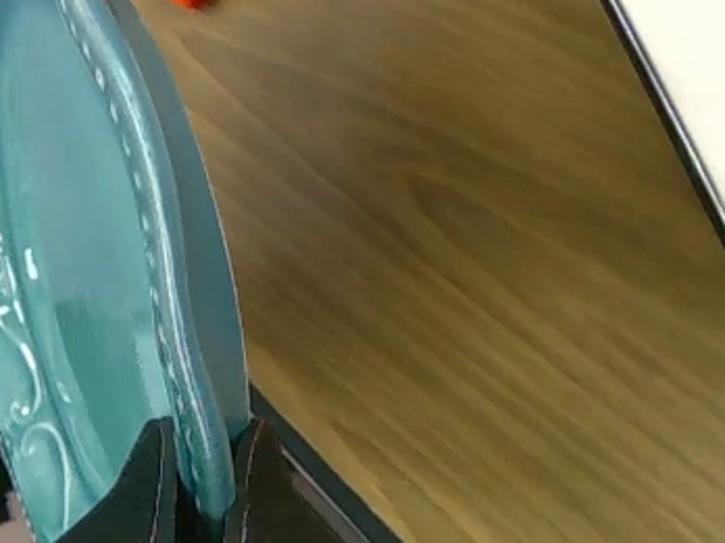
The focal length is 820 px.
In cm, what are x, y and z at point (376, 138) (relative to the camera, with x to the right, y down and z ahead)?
(0.3, -4.0, 25.6)

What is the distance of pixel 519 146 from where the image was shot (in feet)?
0.730

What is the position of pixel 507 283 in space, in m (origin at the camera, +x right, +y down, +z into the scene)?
(0.039, 0.004, 0.232)

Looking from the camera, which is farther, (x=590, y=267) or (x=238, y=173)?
(x=238, y=173)

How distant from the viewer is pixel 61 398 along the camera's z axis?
0.753 feet

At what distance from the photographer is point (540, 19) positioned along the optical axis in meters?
0.213

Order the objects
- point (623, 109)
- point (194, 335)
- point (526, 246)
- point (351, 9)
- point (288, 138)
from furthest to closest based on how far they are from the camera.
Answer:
1. point (288, 138)
2. point (351, 9)
3. point (526, 246)
4. point (623, 109)
5. point (194, 335)

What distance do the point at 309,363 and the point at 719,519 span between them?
5.57 inches

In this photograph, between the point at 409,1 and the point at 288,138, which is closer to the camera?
the point at 409,1

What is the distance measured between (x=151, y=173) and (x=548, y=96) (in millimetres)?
138

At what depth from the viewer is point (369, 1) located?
24.8 centimetres

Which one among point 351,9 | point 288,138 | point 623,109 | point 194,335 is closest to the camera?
point 194,335

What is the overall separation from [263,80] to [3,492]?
0.660ft

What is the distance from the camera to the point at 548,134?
21.6 centimetres

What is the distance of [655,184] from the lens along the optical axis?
20.0cm

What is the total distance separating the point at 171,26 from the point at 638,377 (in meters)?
0.214

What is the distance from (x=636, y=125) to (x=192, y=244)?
0.131 metres

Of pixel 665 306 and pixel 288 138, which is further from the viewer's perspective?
pixel 288 138

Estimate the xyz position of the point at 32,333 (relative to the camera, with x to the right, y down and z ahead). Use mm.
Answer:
(-101, 19, 239)

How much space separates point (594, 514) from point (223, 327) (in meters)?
0.152

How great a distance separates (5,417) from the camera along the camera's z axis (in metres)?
0.242

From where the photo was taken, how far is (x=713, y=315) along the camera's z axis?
0.196 meters

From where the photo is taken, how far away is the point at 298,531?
0.301 ft
